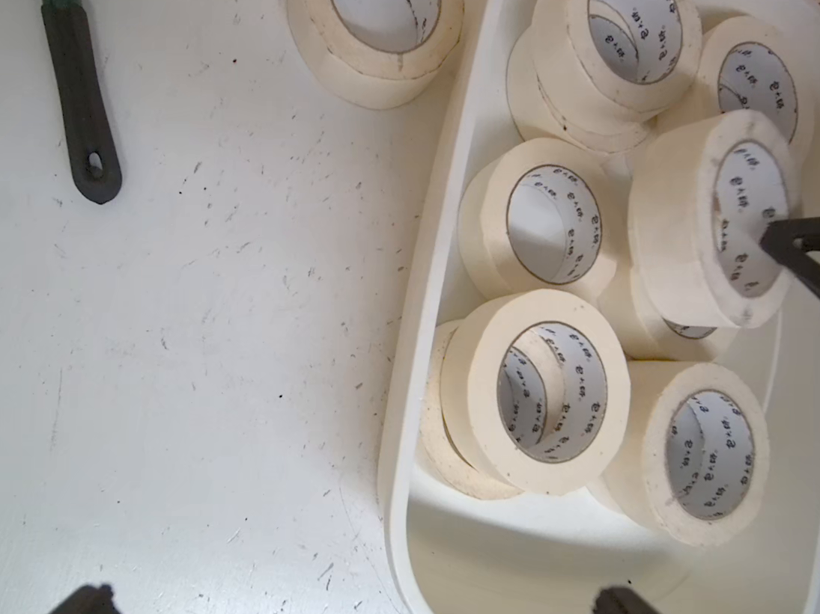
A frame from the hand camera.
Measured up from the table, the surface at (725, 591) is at 4.3 centimetres.
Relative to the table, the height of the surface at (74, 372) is 0.0 centimetres.
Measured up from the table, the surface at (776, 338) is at 4.1 centimetres.
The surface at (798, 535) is 7.5 centimetres above the table.
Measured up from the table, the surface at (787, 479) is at 6.1 centimetres.
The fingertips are 23.7 centimetres off the table.
